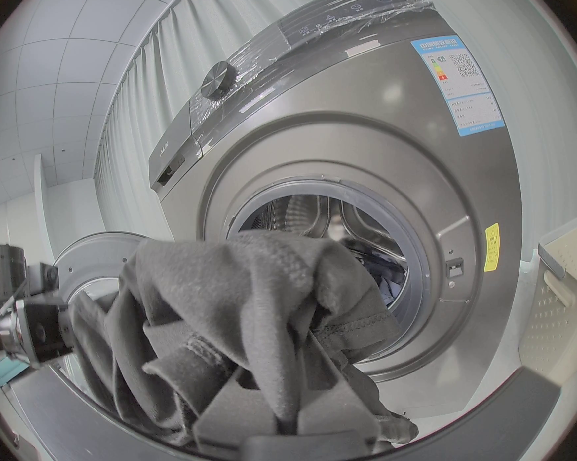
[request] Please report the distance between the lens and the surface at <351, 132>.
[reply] around 16.0 cm
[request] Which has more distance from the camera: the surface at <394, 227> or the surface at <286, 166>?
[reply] the surface at <286, 166>
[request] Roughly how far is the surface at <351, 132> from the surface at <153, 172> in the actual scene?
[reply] around 41.8 cm
